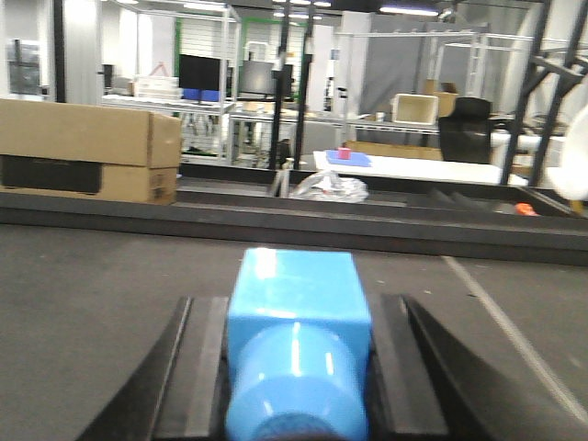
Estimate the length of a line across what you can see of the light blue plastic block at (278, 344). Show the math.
Real size ≈ 2.9 cm
Endpoints: (227, 344), (370, 345)
Apparent size = √((370 − 227)² + (345 − 344)²) = 143 px
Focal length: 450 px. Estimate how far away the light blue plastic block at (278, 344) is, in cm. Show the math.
Distance = focal length × real size ÷ apparent size = 450 × 2.9 ÷ 143 = 9.1 cm
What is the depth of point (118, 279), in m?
0.842
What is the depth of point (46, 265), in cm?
87.5
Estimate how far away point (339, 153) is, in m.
2.337
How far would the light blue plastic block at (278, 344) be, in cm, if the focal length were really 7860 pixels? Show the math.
Distance = focal length × real size ÷ apparent size = 7860 × 2.9 ÷ 143 = 159.4 cm
